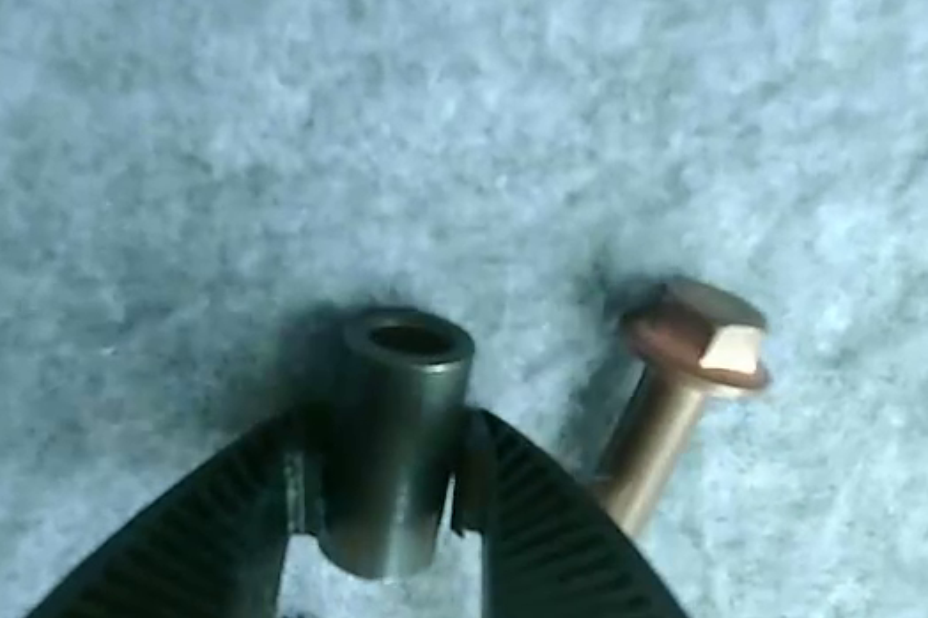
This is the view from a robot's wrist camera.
Sanity check: how long is the dark metal cylindrical sleeve near [406, 367] really?
(A) 0.11 m (B) 0.04 m (C) 0.06 m
(B) 0.04 m
What's the depth to the copper bolt near [698, 337]?
(A) 0.15 m (B) 0.21 m (C) 0.11 m
(C) 0.11 m
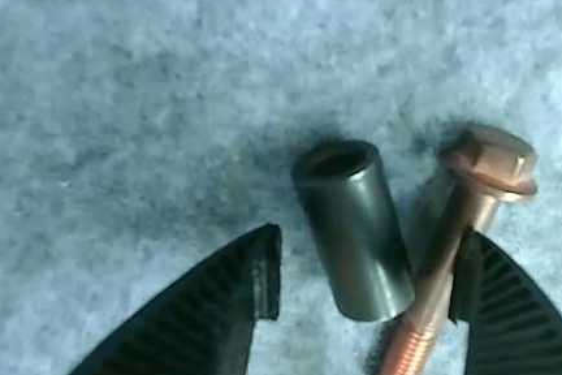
What's the depth to the dark metal cylindrical sleeve near [338, 179]?
(A) 0.11 m (B) 0.06 m
(A) 0.11 m
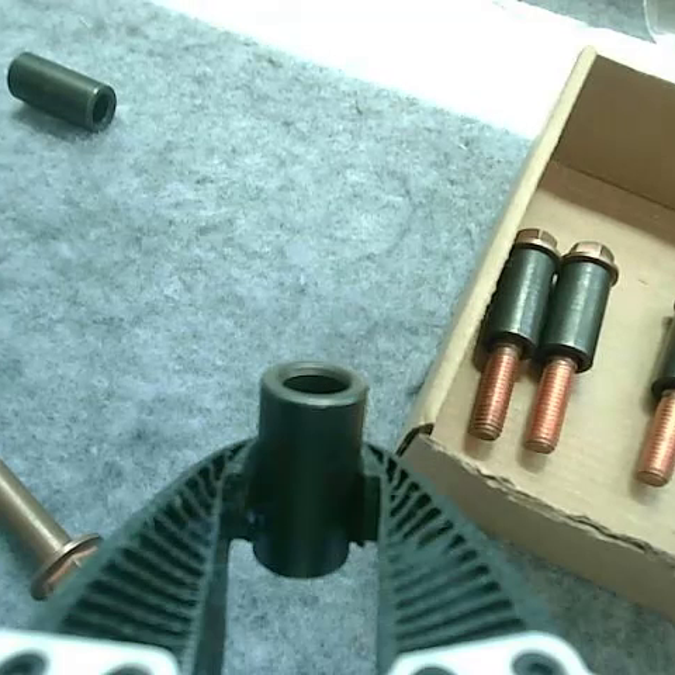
What's the depth to the dark metal cylindrical sleeve near [47, 85]?
(A) 0.48 m (B) 2.16 m (C) 0.23 m (D) 1.02 m
(C) 0.23 m
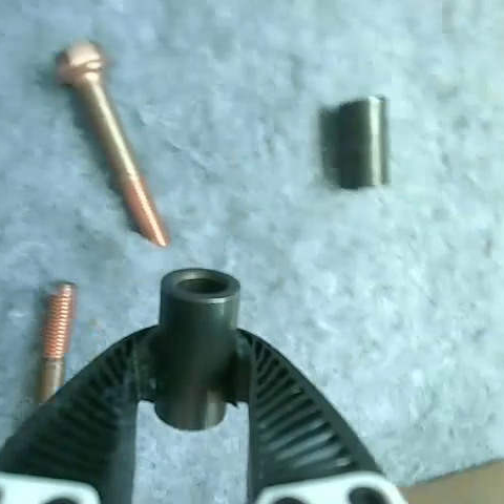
What's the depth to the copper bolt near [82, 63]?
(A) 0.22 m (B) 0.32 m (C) 0.15 m
(C) 0.15 m
